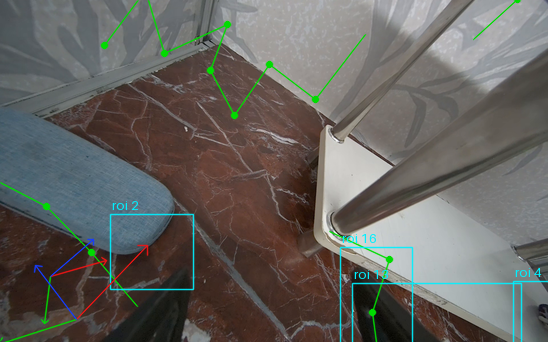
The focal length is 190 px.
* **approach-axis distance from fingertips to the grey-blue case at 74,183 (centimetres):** 6.2
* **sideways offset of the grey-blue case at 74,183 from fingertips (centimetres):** left by 14.5
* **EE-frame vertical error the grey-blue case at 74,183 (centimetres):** up by 1.6
